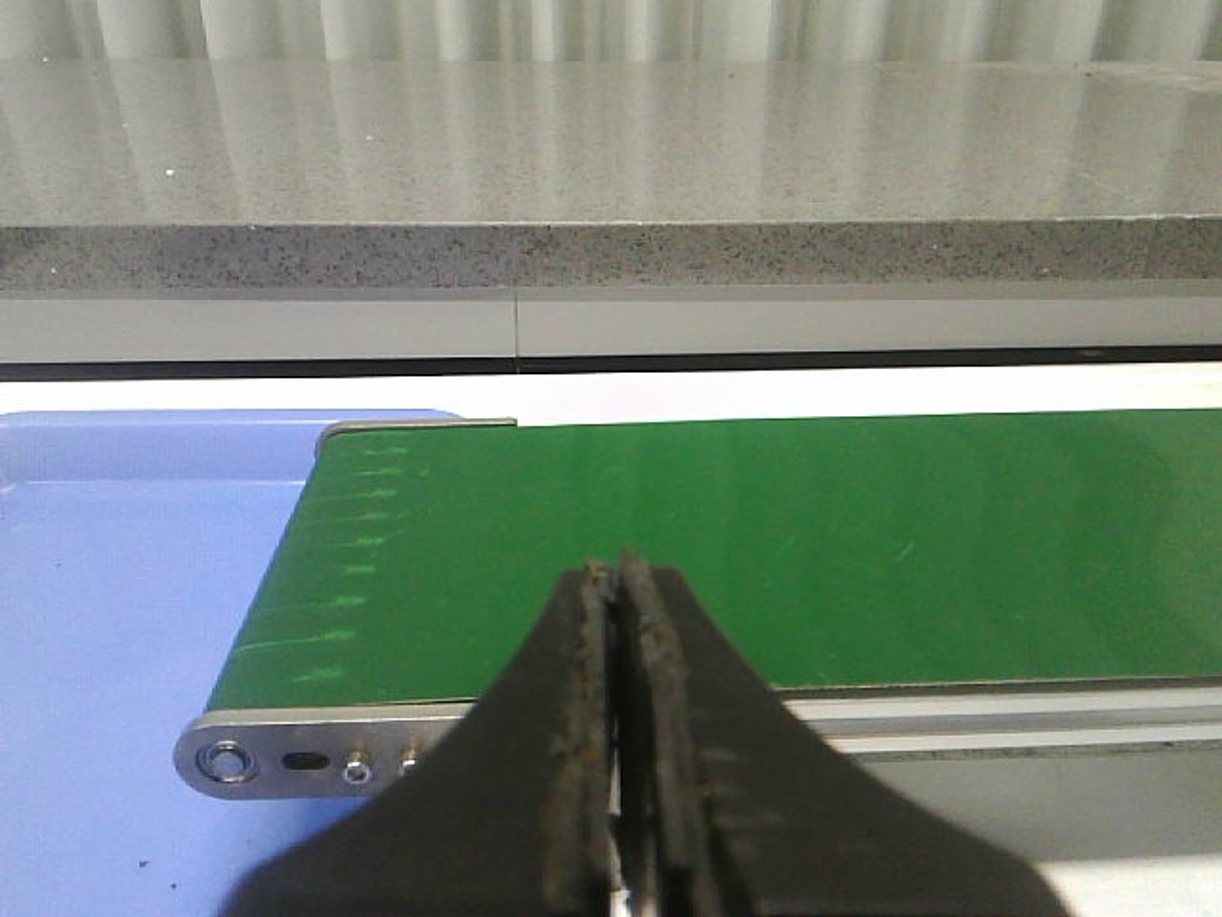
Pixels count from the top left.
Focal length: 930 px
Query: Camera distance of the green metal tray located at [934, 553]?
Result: Approximately 302 millimetres.
